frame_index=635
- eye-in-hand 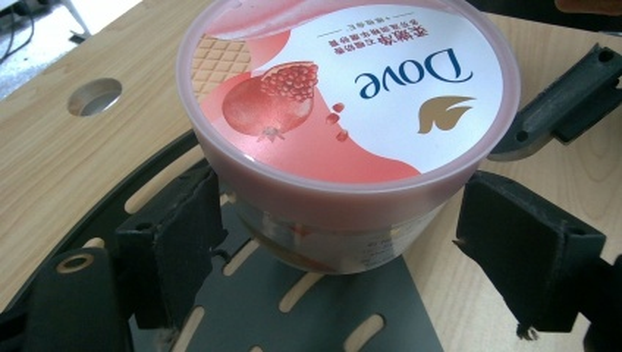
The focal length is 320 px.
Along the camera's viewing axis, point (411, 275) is 179 millimetres out.
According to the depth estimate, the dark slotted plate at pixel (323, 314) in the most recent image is 171 millimetres from the camera.
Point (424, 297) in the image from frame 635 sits 172 millimetres from the camera.
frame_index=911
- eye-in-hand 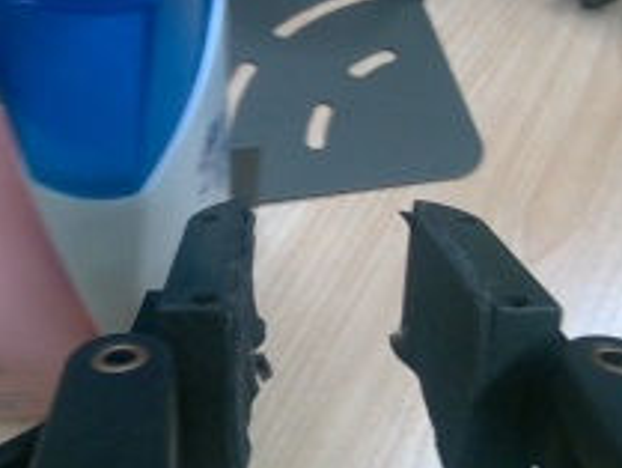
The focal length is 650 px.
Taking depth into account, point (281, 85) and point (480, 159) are 92 millimetres apart.
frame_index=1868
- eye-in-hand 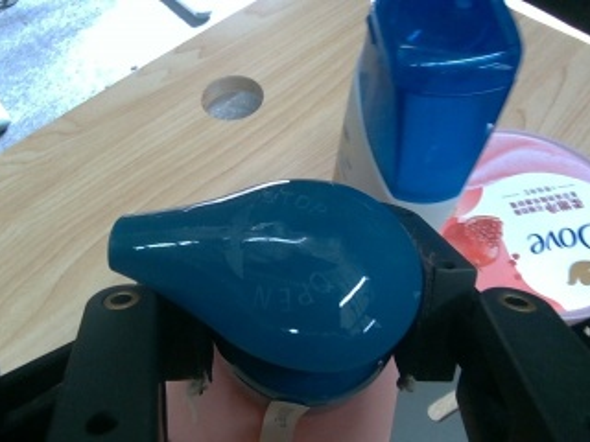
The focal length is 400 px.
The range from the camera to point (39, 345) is 217 millimetres.
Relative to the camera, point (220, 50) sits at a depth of 349 millimetres.
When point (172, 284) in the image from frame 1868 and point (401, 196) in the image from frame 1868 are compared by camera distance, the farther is point (401, 196) in the image from frame 1868.
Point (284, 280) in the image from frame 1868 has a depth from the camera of 67 millimetres.
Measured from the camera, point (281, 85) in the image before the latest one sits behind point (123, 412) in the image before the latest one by 226 millimetres.
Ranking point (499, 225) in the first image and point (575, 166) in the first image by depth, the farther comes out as point (575, 166) in the first image.
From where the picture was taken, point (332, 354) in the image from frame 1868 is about 67 millimetres away.
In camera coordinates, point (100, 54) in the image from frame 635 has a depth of 324 millimetres.
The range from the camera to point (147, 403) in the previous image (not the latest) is 64 millimetres.
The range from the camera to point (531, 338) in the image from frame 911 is 78 millimetres.
